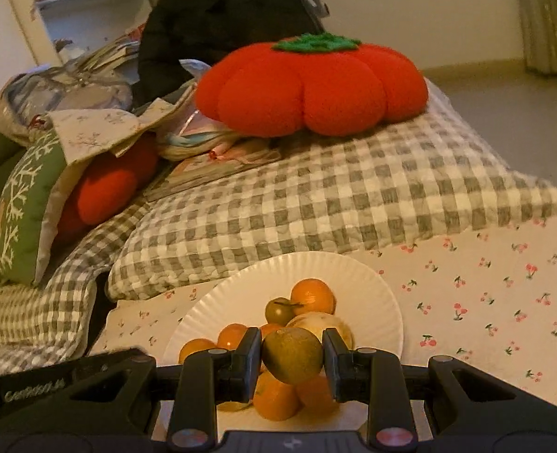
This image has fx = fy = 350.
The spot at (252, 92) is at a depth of 43.6 centimeters.
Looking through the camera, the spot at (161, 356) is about 35.4 centimeters away.
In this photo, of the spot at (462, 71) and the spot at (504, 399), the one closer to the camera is the spot at (504, 399).
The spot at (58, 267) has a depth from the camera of 50.1 centimeters.
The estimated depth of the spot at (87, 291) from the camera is 43.0 centimeters.
